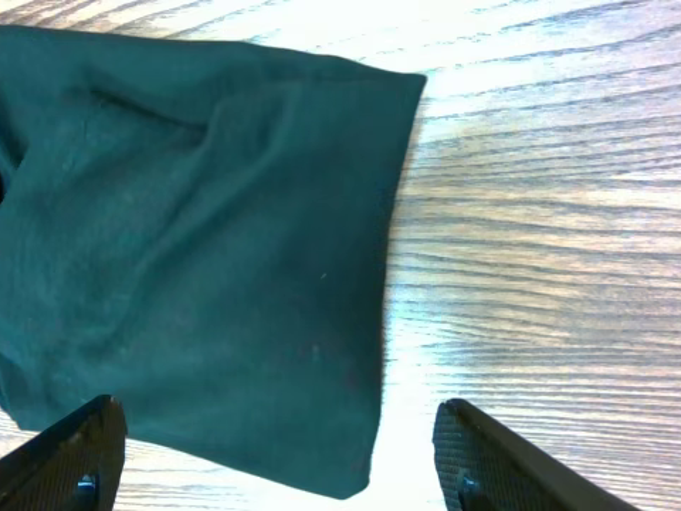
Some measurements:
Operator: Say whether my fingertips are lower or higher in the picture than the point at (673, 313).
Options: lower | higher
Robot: lower
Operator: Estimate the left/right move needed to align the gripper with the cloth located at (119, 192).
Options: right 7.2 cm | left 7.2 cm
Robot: left 7.2 cm
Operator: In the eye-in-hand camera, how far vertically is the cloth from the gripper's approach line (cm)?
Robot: Up 1.0 cm.
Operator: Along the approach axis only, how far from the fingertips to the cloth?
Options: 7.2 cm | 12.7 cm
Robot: 12.7 cm
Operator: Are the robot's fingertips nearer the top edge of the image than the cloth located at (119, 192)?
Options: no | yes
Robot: no
